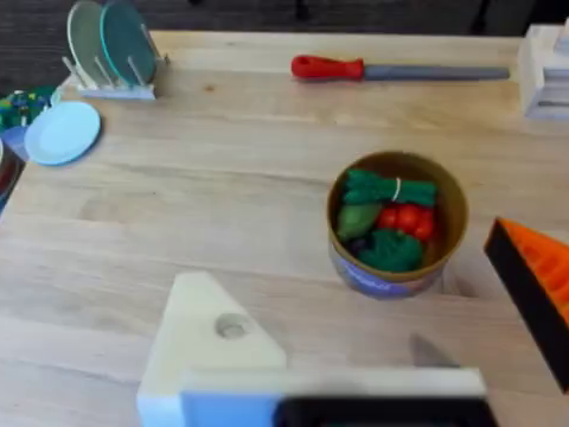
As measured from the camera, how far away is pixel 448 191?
448 millimetres

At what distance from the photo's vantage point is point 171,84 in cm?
68.1

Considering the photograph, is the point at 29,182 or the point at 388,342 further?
the point at 29,182

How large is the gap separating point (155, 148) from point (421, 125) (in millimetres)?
375

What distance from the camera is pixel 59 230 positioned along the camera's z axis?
576 mm

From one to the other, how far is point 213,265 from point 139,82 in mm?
312

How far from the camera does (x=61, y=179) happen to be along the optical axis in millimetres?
617

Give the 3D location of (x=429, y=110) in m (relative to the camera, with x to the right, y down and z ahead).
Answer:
(0.201, -0.142, 0.599)

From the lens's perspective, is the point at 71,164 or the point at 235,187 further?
the point at 71,164

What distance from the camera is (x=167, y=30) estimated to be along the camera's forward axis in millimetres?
2117

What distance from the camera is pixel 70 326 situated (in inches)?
20.16

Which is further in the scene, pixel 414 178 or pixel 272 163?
pixel 272 163

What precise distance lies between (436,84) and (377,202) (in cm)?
26.6

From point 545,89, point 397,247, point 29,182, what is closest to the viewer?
point 397,247

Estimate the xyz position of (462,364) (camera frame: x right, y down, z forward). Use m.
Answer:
(0.185, 0.156, 0.445)

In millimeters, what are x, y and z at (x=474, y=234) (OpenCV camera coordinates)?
(224, 24, 507)

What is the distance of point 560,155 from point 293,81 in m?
0.374

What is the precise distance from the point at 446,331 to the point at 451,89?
343 mm

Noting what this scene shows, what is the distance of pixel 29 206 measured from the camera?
60.1cm

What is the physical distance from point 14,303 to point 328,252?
0.393 metres

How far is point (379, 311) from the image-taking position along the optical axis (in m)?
0.479

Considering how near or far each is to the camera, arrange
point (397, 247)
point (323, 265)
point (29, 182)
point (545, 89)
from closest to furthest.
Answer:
point (397, 247), point (323, 265), point (545, 89), point (29, 182)

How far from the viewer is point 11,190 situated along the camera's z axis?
0.709 m
